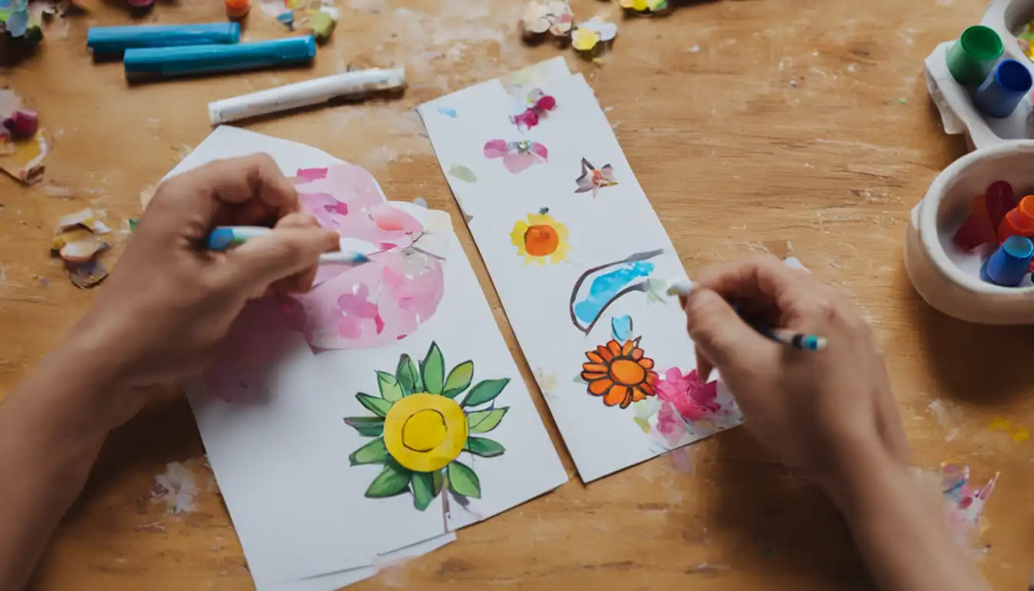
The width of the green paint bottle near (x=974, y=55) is 1.2 inches.
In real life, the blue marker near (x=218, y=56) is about 5.2 inches long.
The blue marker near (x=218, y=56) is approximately 0.7 inches in width.
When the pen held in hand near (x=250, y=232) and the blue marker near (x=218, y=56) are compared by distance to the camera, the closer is the pen held in hand.
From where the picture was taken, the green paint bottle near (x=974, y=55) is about 32.1 inches away.
